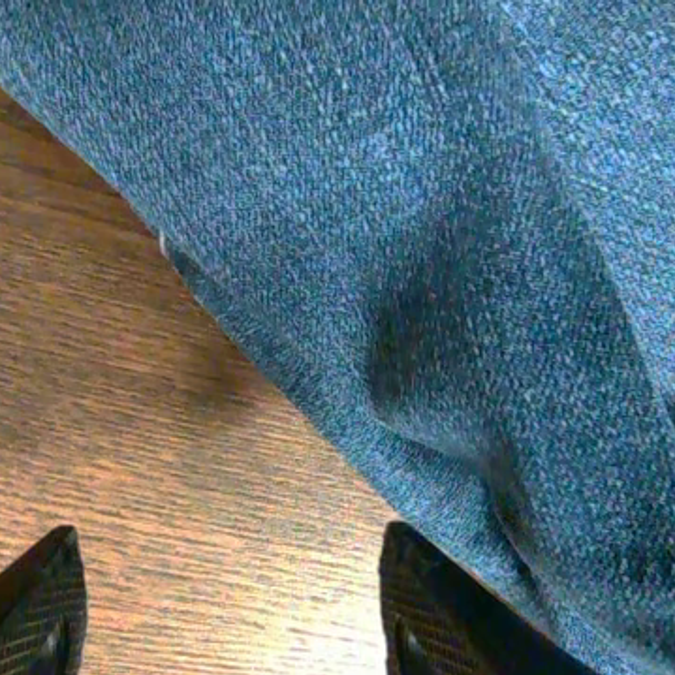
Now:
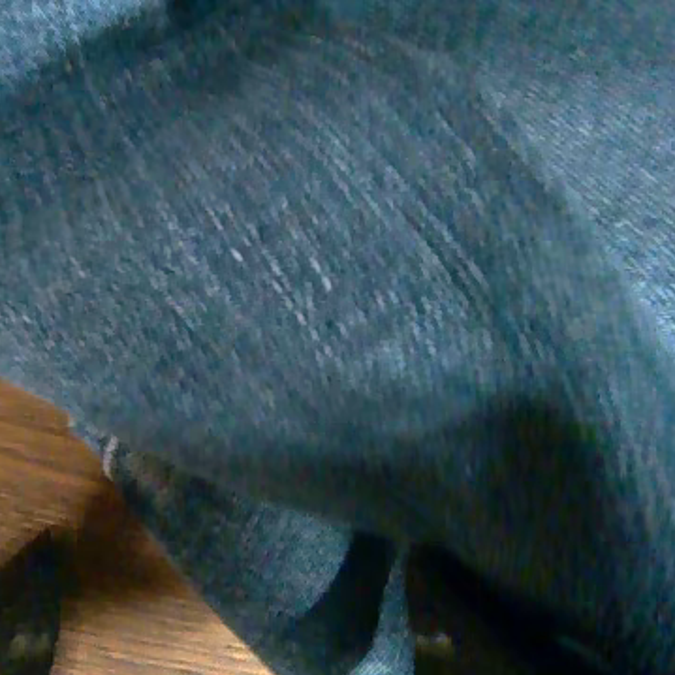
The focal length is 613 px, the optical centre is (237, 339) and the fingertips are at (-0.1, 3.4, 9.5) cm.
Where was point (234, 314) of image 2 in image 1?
[271, 99]
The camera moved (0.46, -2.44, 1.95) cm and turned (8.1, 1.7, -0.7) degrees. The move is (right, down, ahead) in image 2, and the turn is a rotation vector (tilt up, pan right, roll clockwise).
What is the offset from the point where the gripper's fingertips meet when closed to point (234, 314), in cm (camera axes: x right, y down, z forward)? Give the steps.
Same point in image 1: (271, 99)
Lens distortion: small
With the camera's turn undone = (271, 99) rotated by (-8.1, -1.7, 0.7) degrees = (254, 195)
Parallax in y = 195 - 314 = -119 px
Pixels from centre = 195 - 339 = -144 px
Depth = (focal length * move down - pixels from centre * move ahead) / parallax = (613 * (-2.44) - (-144) * 1.95) / (-119) = (-1495.72 - (-280.8)) / (-119) = -1214.92 / (-119) = 10.2 cm
Right of the camera = (x - centre x) * depth / focal length = (234 - 237) * 10.2 / 613 = 0.0 cm
Down from the camera = (y - centre y) * depth / focal length = (314 - 339) * 10.2 / 613 = -0.4 cm
Offset = (right, down, depth) - fingertips = (0.0, -0.4, 10.2) - (-0.1, 3.4, 9.5) = (0.1, -3.8, 0.7) cm
Between the fingers? no
